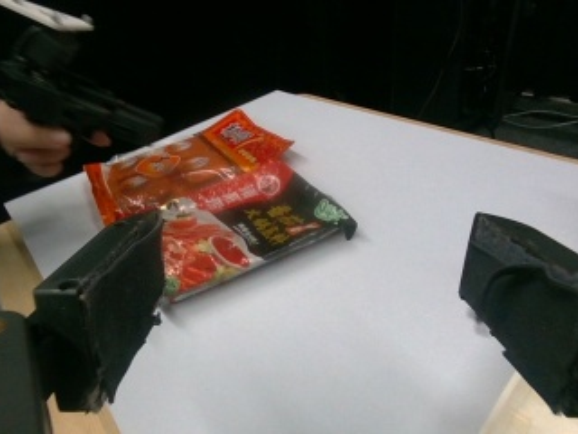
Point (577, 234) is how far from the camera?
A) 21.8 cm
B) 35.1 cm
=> B
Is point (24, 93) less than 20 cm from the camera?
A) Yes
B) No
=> B
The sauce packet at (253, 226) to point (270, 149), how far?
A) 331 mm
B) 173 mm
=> B
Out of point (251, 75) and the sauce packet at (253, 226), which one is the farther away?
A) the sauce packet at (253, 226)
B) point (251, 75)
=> B
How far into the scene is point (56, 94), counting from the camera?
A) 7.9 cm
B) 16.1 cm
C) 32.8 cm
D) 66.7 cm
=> C
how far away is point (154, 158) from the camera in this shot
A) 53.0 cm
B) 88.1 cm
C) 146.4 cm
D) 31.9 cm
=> A
